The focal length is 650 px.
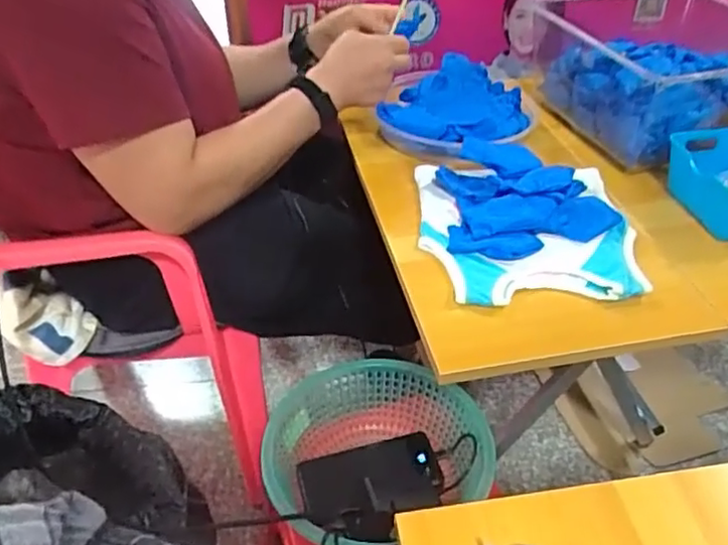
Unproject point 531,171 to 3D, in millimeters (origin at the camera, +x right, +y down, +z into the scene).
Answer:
(198, -119, 759)

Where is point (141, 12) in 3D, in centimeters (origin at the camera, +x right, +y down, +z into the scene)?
(-22.3, -26.1, 66.1)

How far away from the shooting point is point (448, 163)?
0.827m

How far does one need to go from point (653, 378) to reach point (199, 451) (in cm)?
85.2

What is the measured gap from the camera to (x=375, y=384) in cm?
78.3

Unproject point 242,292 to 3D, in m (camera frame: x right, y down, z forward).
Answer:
(-0.159, 0.026, 0.853)

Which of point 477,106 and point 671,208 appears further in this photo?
point 477,106

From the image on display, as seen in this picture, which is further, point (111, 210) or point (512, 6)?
point (512, 6)

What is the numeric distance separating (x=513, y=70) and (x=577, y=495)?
97.7 cm

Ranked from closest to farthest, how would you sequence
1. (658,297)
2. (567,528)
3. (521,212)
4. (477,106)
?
1. (567,528)
2. (658,297)
3. (521,212)
4. (477,106)

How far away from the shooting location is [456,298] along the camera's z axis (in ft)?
2.100

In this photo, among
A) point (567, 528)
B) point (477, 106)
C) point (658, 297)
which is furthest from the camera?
point (477, 106)

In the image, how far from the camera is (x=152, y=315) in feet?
2.740

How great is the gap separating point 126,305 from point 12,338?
14.2 cm

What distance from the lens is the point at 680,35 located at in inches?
44.80

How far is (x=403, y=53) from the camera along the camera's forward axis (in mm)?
814

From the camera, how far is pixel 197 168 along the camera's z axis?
2.415ft

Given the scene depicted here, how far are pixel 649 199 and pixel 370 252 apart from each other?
391 mm

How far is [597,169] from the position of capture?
0.822m

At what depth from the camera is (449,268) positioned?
68.2 cm

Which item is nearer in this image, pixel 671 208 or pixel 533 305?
pixel 533 305

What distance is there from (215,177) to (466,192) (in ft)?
0.964

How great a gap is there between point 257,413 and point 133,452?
0.750 ft
